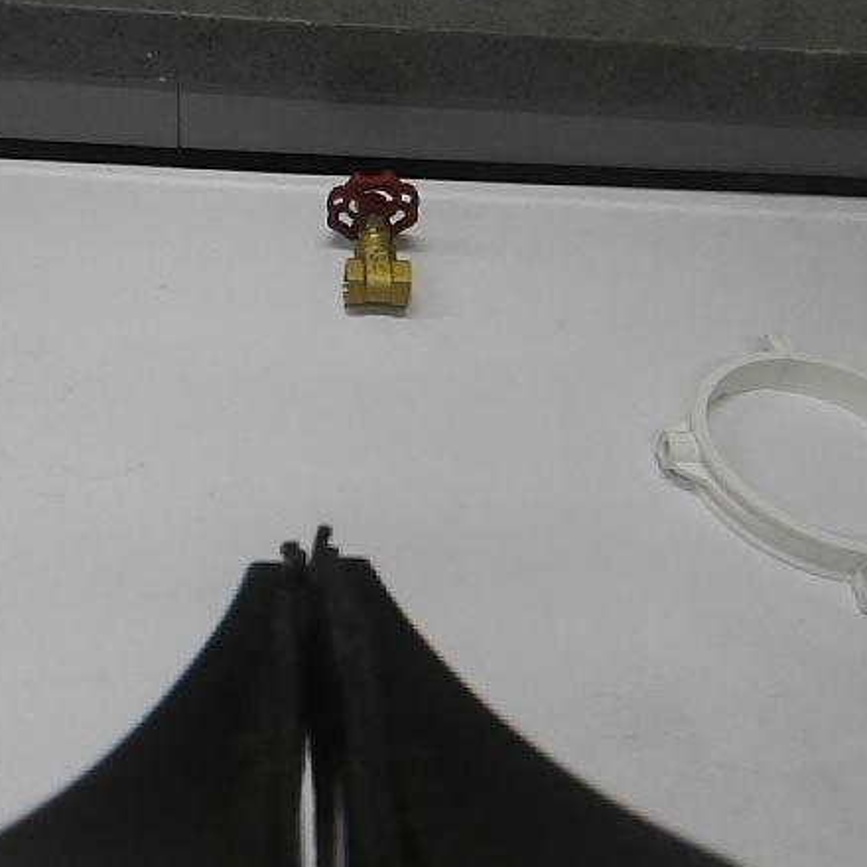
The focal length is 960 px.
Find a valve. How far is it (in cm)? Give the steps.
Pixel: (373, 207)
Edges: (373, 174), (373, 304)
Size in the image = 304 − 174 = 130 px
Physical size ≈ 7.3 cm
Depth = focal length × physical size ÷ size in the image = 960 × 7.3 ÷ 130 = 53.9 cm
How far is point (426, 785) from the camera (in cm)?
7.0
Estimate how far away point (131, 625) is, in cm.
37.1
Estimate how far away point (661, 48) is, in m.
0.541
